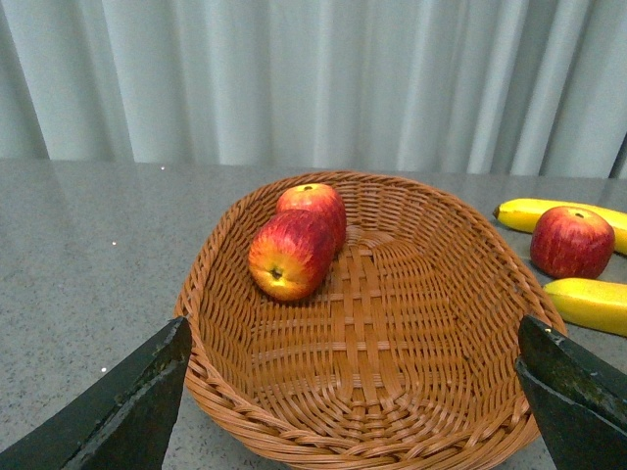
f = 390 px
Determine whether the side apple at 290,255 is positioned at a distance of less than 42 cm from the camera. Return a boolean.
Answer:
true
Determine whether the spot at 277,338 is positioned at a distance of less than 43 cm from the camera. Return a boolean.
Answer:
true
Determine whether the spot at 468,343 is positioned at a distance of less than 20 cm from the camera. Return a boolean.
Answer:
false
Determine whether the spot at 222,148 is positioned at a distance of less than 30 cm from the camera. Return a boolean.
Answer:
false
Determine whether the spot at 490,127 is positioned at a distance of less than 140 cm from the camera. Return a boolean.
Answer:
true
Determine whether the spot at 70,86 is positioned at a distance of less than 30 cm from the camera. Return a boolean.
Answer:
false
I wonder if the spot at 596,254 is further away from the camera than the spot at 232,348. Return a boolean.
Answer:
true
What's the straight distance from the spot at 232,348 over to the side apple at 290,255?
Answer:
Somewhere around 7.9 cm.
